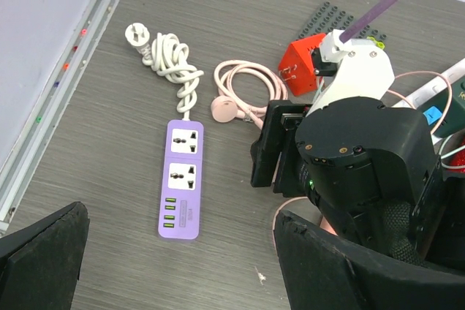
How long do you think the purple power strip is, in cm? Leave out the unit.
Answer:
15.6
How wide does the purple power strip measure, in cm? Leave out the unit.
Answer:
4.8
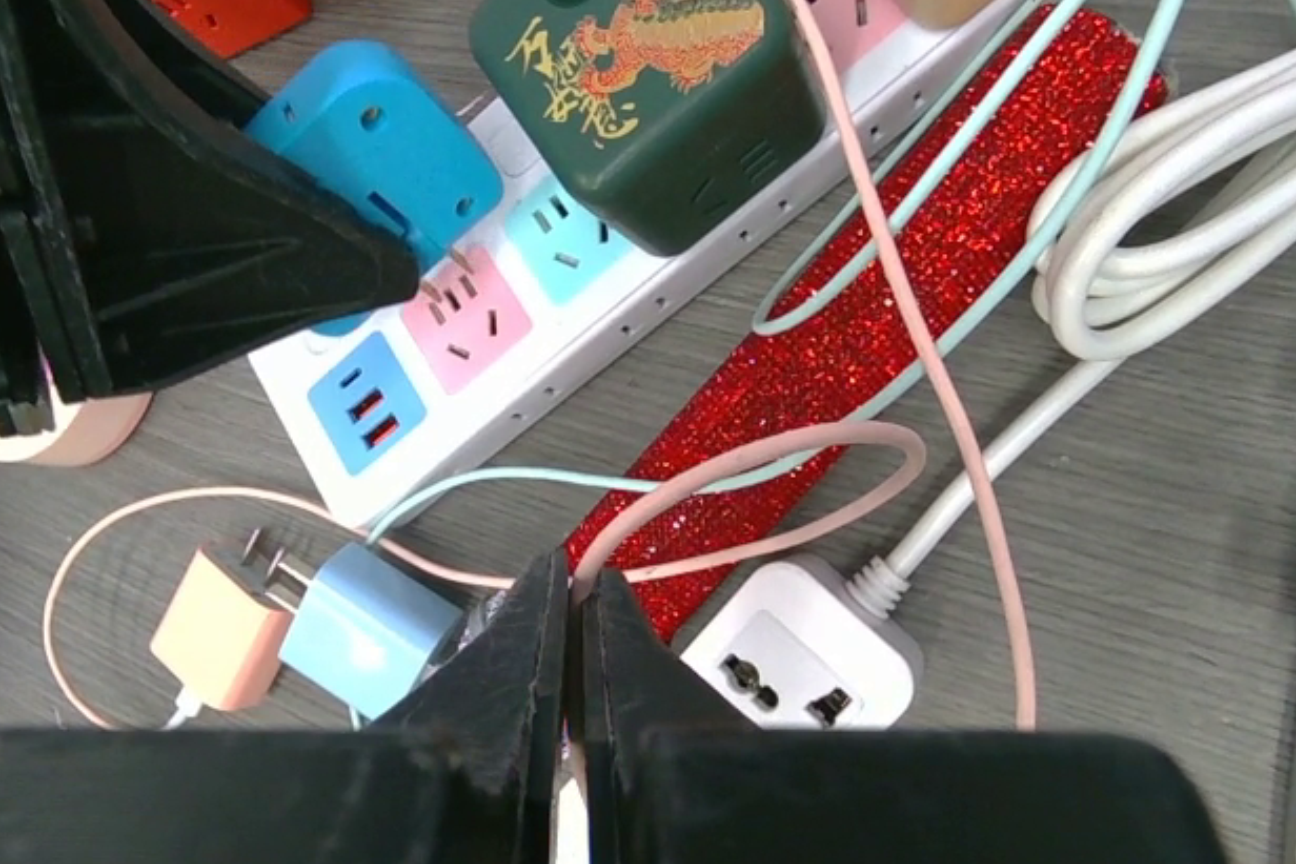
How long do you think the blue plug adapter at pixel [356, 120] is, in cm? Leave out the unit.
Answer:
5.2
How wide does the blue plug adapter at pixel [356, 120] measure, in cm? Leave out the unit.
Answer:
3.1
